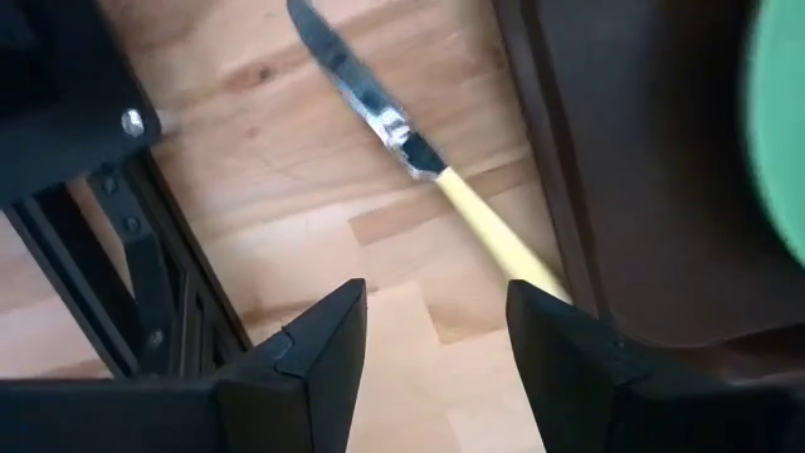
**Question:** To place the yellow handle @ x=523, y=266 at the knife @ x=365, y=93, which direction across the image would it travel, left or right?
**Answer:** left

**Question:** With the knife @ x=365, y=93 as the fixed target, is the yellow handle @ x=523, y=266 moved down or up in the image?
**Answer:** up

